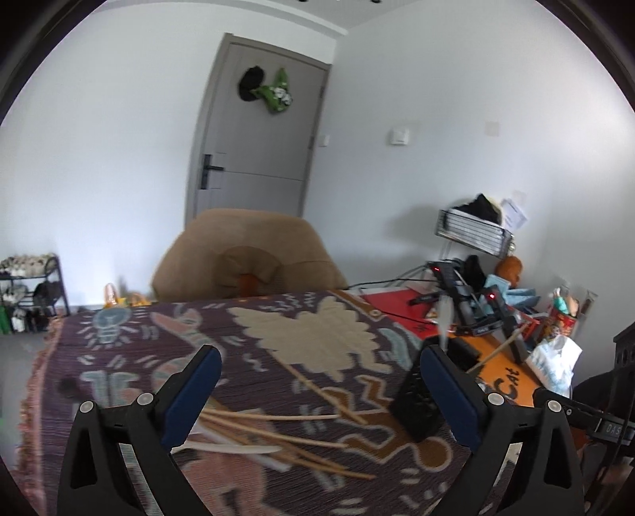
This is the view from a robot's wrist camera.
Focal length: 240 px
1. So how far away from us is the spot at pixel (319, 423) in this picture (mm)?
approximately 259 millimetres
2. Let me know whether the spot at pixel (466, 102) is farther from the camera than 300 millimetres.
yep
3. Estimate, in the real 3D scene, the distance from the spot at pixel (319, 423) to the spot at pixel (139, 361). Answer in mm.
approximately 270 millimetres
4. How far is the spot at pixel (451, 341) from where the picture was taken (mm)?
approximately 259 millimetres
5. Please tell me whether the spot at pixel (338, 340) or the spot at pixel (518, 301) is farther from the camera.
the spot at pixel (518, 301)
6. Length of the straight line joining the spot at pixel (466, 102) and the spot at pixel (451, 341) (mm)?
approximately 1029 millimetres
